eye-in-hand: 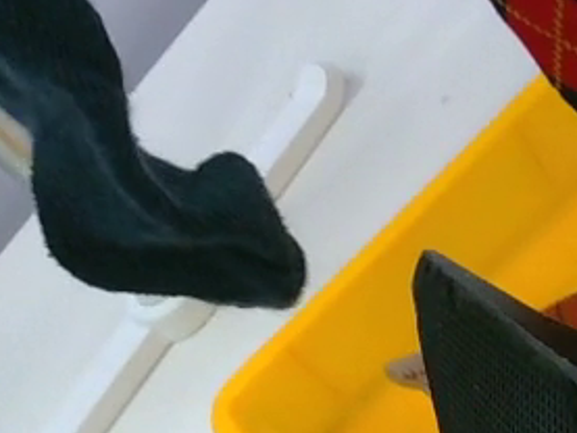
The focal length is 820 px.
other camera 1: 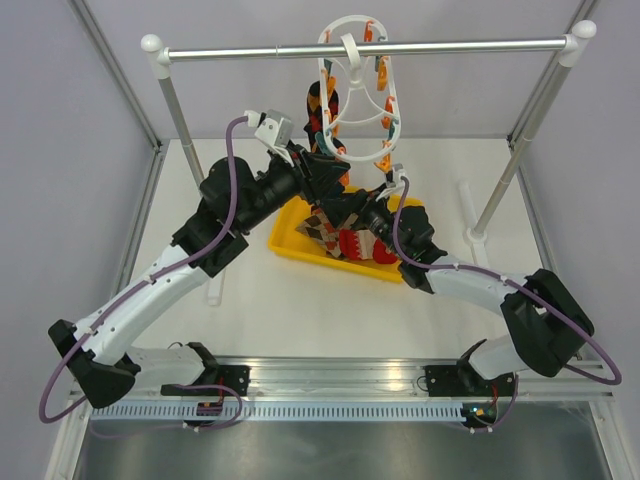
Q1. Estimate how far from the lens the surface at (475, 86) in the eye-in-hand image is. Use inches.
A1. approximately 19.9 inches

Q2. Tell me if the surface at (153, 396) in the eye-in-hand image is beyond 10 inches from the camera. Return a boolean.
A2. true

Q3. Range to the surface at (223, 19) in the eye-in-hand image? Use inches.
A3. approximately 28.6 inches

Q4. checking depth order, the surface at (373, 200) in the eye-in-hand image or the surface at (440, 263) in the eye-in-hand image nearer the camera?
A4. the surface at (440, 263) in the eye-in-hand image

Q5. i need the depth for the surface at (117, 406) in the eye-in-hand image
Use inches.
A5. approximately 19.7 inches

